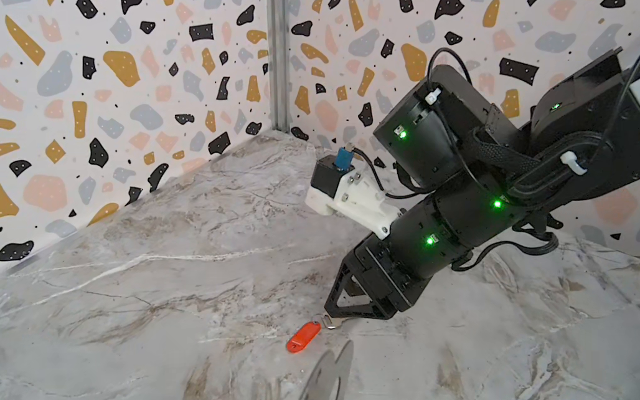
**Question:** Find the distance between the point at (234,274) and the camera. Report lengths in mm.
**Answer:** 532

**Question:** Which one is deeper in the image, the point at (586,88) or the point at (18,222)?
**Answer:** point at (18,222)

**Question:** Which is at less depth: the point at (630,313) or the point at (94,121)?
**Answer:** point at (630,313)

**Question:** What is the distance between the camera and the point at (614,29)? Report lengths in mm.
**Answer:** 587

